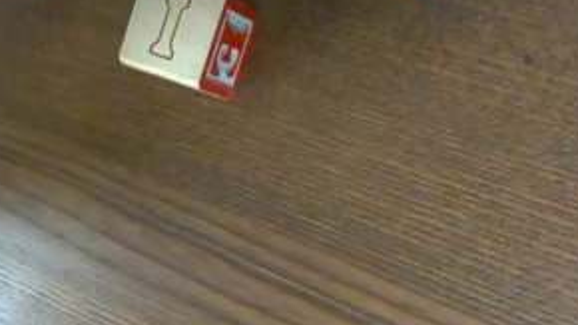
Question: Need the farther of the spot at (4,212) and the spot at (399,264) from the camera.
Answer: the spot at (4,212)

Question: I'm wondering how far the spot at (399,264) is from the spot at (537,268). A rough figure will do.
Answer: 4 cm

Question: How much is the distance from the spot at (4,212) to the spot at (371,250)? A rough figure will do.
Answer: 15 cm

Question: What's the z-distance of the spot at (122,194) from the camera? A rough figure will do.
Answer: 24 cm

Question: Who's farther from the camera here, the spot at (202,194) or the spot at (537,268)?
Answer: the spot at (202,194)

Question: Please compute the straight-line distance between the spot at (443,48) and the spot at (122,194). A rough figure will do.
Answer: 12 cm

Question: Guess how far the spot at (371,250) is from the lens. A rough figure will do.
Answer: 22 cm

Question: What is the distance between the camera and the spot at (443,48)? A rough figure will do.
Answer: 21 cm

